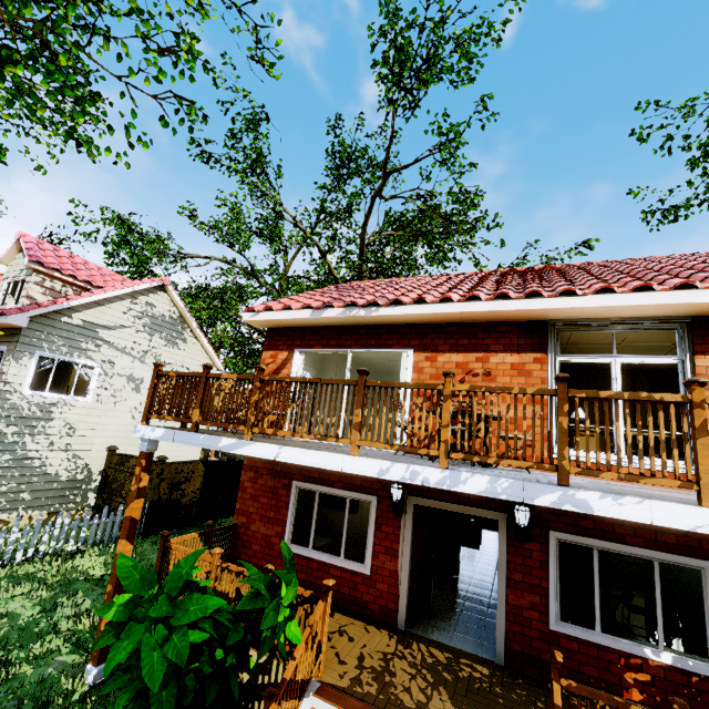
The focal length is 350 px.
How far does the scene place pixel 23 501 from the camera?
1116 centimetres

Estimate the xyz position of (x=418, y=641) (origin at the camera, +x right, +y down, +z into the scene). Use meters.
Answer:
(1.07, 4.83, 5.95)

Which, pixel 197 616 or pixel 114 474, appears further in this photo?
pixel 114 474

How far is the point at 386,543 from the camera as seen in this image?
22.2ft

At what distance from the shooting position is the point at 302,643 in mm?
4492

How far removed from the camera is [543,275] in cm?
904

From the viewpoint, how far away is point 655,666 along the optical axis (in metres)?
4.91

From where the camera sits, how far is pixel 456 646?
19.5 feet

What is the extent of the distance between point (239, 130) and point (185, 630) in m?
15.7

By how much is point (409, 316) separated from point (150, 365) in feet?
40.9

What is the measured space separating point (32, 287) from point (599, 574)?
54.6 feet

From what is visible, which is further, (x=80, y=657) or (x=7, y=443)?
(x=7, y=443)

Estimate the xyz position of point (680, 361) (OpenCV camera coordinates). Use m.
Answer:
(5.19, 0.11, 5.64)

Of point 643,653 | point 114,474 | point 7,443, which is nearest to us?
point 643,653

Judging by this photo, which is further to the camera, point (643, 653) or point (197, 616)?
point (643, 653)

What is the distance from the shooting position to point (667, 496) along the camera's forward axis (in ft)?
12.0

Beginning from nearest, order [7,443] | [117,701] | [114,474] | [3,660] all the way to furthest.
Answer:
[117,701] < [3,660] < [7,443] < [114,474]

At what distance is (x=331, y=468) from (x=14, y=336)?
12.5 metres

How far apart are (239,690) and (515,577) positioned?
4.34 m

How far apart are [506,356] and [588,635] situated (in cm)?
441

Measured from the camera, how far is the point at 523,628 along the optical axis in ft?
18.4

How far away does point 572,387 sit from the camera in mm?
10250

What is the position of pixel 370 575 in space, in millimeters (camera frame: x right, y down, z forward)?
(306, 4208, 6750)
